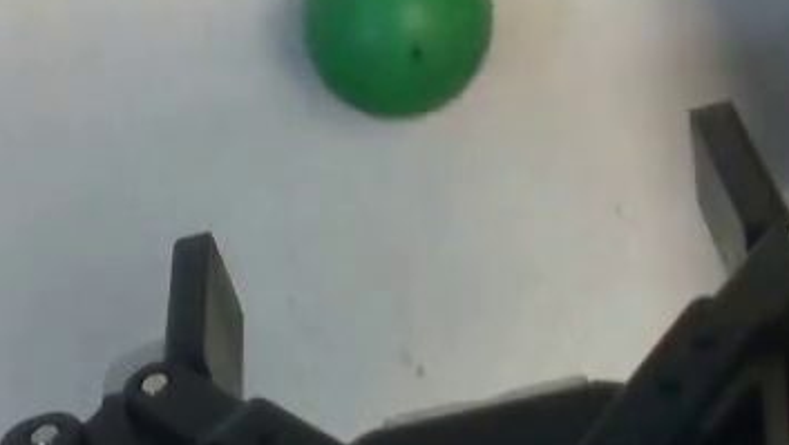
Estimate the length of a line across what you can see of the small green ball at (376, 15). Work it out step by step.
True size ~ 4.3 cm
Opposite edges: (302, 15), (492, 15)
Apparent size = 492 - 302 = 190 px
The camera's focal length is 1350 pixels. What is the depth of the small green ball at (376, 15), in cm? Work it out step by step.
Distance from the camera = focal length * true size / apparent size = 1350 * 4.3 / 190 = 30.6 cm
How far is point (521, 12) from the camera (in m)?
0.329
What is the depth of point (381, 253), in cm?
36.8
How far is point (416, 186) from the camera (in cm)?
35.7
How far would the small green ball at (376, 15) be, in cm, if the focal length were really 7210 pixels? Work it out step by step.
Distance from the camera = focal length * true size / apparent size = 7210 * 4.3 / 190 = 163.2 cm
